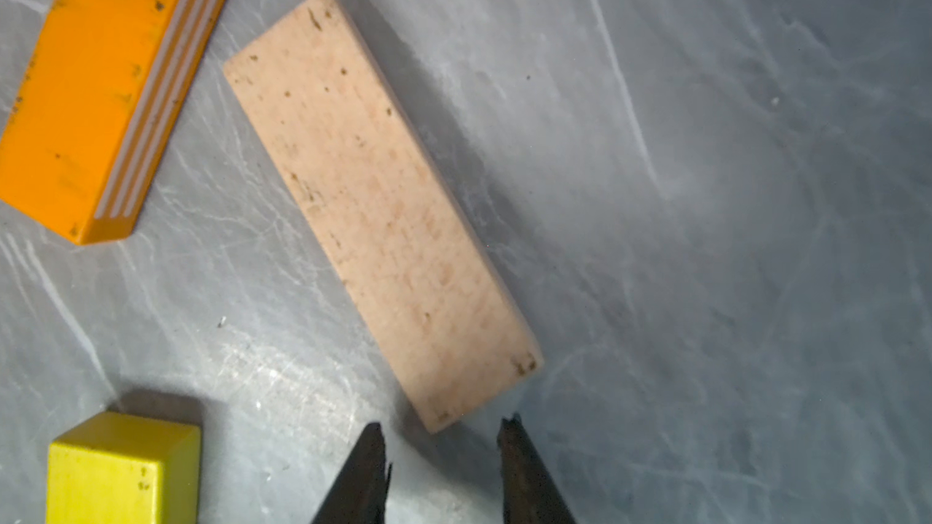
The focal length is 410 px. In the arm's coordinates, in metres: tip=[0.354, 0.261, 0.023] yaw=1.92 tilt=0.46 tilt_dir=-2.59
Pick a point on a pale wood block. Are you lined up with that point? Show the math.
Pale wood block: at (447, 324)
Spot straight below the gripper: (450, 425)
Error right in the image ~ 0.000 m
Error up in the image ~ 0.028 m
Image right, in the arm's axes = (cos(yaw), sin(yaw)) = (cos(1.92), sin(1.92)) = (-0.342, 0.940)
Image up, in the arm's axes = (-sin(yaw), cos(yaw)) = (-0.940, -0.342)
Move = error right * image right + error up * image up = 0.000 * (-0.342, 0.940) + 0.028 * (-0.940, -0.342) = (-0.026, -0.010) m
New position = tip + move = (0.354, 0.261) + (-0.026, -0.010) = (0.328, 0.251) m
Distance to move = sqrt((-0.026)**2 + (-0.010)**2) = 0.028 m
Lined up (within 0.02 m)? 0.028 >= 0.02, so no
